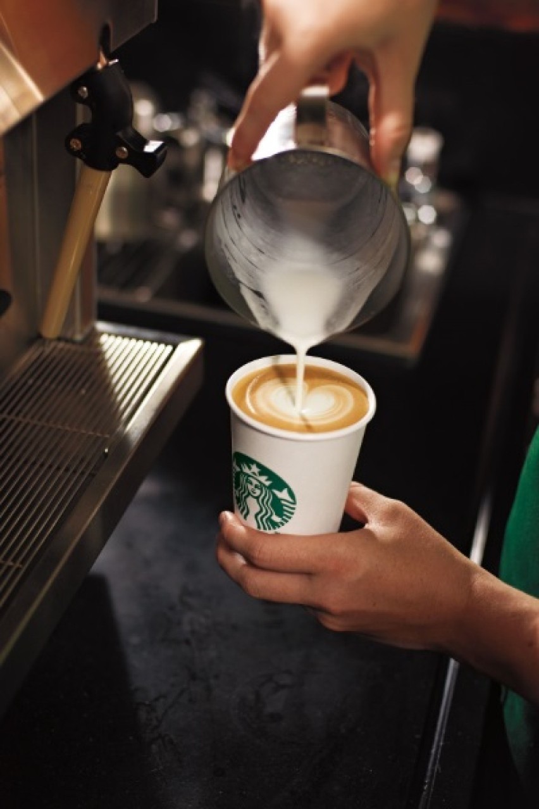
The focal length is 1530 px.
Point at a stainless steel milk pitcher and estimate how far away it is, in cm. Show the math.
Pixel: (309, 227)
Edges: (294, 344), (318, 89)
Size in pixels = sqrt((318 - 294)**2 + (344 - 89)**2) = 256 px
True size ~ 14.8 cm
Depth = focal length * true size / size in pixels = 1530 * 14.8 / 256 = 88.5 cm
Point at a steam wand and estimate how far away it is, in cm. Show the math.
Pixel: (96, 173)
Edges: (52, 338), (118, 64)
Size in pixels = sqrt((118 - 52)**2 + (338 - 64)**2) = 282 px
True size ~ 17.5 cm
Depth = focal length * true size / size in pixels = 1530 * 17.5 / 282 = 94.9 cm
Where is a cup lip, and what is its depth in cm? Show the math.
Pixel: (293, 433)
Edges: (224, 389), (375, 405)
Size in pixels = sqrt((375 - 224)**2 + (405 - 389)**2) = 152 px
True size ~ 9.0 cm
Depth = focal length * true size / size in pixels = 1530 * 9.0 / 152 = 90.6 cm
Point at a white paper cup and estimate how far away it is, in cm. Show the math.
Pixel: (293, 463)
Edges: (285, 532), (308, 356)
Size in pixels = sqrt((308 - 285)**2 + (532 - 356)**2) = 177 px
True size ~ 10.3 cm
Depth = focal length * true size / size in pixels = 1530 * 10.3 / 177 = 89.0 cm
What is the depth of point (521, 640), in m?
0.871
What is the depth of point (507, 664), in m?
0.881
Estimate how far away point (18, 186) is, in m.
1.018
